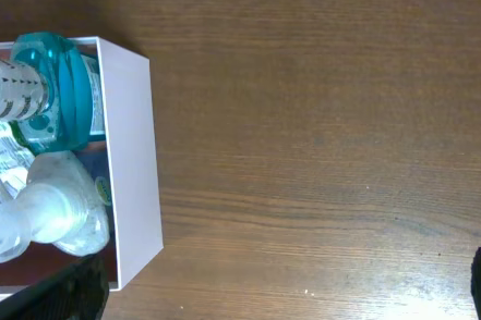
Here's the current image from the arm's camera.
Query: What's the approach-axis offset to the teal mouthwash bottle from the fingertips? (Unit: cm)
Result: 12.2
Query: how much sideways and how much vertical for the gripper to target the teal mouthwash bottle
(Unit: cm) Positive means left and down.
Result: [13.7, -1.6]
